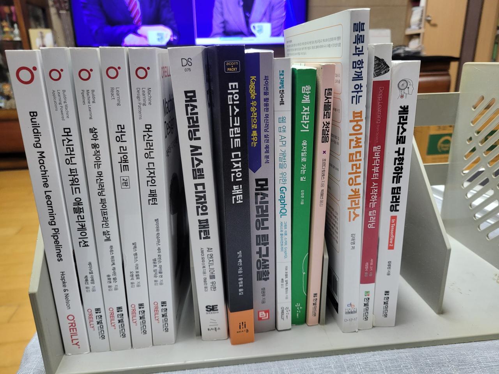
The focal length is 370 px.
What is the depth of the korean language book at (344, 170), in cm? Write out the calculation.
Edges: (350, 8), (346, 332)
True size ~ 32.1 cm
Size in pixels = sqrt((350 - 346)**2 + (332 - 8)**2) = 324 px
Depth = focal length * true size / size in pixels = 370 * 32.1 / 324 = 36.7 cm
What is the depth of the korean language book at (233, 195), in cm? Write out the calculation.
Edges: (226, 45), (238, 344)
True size ~ 29.2 cm
Size in pixels = sqrt((238 - 226)**2 + (344 - 45)**2) = 299 px
Depth = focal length * true size / size in pixels = 370 * 29.2 / 299 = 36.1 cm
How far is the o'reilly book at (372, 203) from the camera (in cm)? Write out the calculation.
Edges: (379, 44), (370, 327)
True size ~ 28.4 cm
Size in pixels = sqrt((379 - 370)**2 + (327 - 44)**2) = 283 px
Depth = focal length * true size / size in pixels = 370 * 28.4 / 283 = 37.1 cm
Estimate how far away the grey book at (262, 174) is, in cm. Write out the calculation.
Edges: (259, 49), (260, 332)
True size ~ 28.2 cm
Size in pixels = sqrt((260 - 259)**2 + (332 - 49)**2) = 283 px
Depth = focal length * true size / size in pixels = 370 * 28.2 / 283 = 36.9 cm
